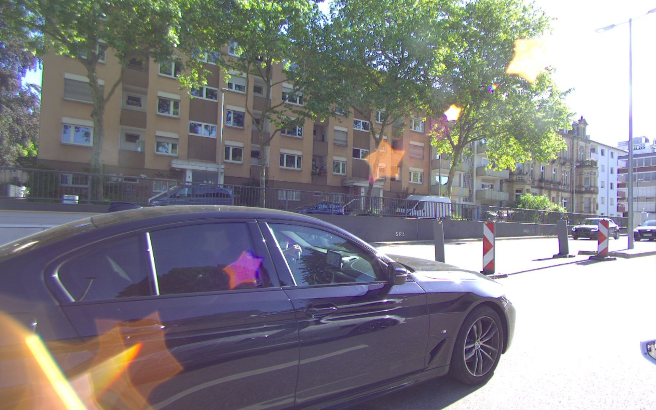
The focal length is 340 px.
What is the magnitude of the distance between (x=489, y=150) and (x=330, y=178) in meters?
16.9

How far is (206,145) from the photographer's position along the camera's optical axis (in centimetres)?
2608

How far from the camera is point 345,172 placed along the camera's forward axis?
32.3 metres

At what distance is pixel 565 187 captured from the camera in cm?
5412

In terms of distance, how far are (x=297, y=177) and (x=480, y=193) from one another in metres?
24.2

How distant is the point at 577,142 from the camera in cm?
5563

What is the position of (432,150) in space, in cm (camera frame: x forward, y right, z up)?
(3830, 1156, 620)

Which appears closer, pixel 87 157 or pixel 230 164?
pixel 87 157

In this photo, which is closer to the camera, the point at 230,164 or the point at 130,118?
the point at 130,118

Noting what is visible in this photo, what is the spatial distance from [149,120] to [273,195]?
34.6 ft

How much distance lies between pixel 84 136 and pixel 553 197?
59.0 meters

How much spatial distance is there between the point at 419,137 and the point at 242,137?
779 inches

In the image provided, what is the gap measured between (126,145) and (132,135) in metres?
0.91

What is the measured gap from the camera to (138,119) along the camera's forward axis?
23.6 m

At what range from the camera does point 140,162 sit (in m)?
23.7

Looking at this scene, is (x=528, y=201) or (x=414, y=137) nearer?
(x=414, y=137)

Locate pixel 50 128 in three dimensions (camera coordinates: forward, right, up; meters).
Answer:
(21.19, -17.63, 4.75)

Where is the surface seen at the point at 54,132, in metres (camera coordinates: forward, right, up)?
(21.28, -17.45, 4.57)

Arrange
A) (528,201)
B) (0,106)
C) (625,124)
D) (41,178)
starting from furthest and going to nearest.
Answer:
1. (528,201)
2. (0,106)
3. (41,178)
4. (625,124)

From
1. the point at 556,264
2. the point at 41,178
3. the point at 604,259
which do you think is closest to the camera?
the point at 556,264

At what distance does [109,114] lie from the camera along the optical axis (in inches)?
896

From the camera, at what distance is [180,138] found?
24958mm

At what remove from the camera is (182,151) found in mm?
24999
